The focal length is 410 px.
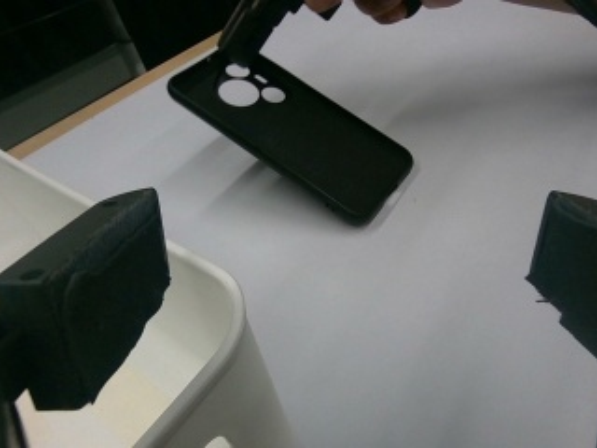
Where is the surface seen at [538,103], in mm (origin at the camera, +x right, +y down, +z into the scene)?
(191, -96, 310)

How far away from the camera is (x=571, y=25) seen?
1.335 ft

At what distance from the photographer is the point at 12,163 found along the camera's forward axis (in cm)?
19.5

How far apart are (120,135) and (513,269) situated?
1.246 feet

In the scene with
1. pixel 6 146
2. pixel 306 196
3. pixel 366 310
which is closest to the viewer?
pixel 366 310

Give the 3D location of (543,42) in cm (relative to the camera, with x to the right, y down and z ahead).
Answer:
(24.7, -18.3, 39.0)

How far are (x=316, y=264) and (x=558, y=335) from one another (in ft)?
0.41

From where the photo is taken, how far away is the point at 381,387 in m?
0.17

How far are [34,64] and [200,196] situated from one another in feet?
6.29

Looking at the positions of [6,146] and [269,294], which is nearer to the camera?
[269,294]

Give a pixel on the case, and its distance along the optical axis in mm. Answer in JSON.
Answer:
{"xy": [299, 140], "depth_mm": 270}

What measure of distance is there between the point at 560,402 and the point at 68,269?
17.7 centimetres

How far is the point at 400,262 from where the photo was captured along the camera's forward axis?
22.2 centimetres

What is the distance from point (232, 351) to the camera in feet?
0.32

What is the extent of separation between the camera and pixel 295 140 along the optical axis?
27.0cm

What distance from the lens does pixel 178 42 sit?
2.37 meters

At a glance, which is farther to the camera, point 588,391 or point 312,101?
point 312,101

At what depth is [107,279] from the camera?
0.07 m
